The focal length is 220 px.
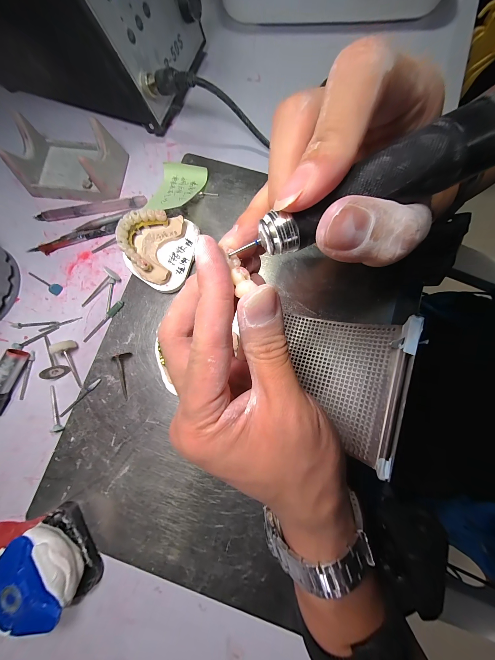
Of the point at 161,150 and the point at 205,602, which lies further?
the point at 161,150

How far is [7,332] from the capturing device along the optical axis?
22.1cm

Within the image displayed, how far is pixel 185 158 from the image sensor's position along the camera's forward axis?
25.7cm

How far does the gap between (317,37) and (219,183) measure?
25.5 cm

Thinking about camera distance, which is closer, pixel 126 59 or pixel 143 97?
pixel 126 59

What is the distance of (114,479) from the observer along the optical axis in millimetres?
194

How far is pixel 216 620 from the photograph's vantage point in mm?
172

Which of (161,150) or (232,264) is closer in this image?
(232,264)

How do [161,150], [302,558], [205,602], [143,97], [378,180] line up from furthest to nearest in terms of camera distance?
[161,150]
[143,97]
[205,602]
[302,558]
[378,180]

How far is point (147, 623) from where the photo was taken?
175 millimetres

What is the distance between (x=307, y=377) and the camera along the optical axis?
0.190 meters

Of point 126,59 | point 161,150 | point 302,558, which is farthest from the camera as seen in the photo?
point 161,150

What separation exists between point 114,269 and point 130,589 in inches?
11.32

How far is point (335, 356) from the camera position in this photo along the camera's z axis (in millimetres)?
184

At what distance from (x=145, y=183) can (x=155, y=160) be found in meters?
0.031

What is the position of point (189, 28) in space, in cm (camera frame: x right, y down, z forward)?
(-6.4, -33.6, 24.2)

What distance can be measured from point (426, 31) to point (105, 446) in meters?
0.623

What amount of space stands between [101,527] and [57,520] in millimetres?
35

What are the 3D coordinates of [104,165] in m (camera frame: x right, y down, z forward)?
(-0.147, -0.170, 0.224)

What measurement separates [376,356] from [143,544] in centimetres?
24.8

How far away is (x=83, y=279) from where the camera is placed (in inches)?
9.00

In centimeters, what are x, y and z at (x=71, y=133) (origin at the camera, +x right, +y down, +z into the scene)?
(-21.4, -24.0, 26.4)

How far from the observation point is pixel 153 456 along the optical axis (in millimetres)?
196
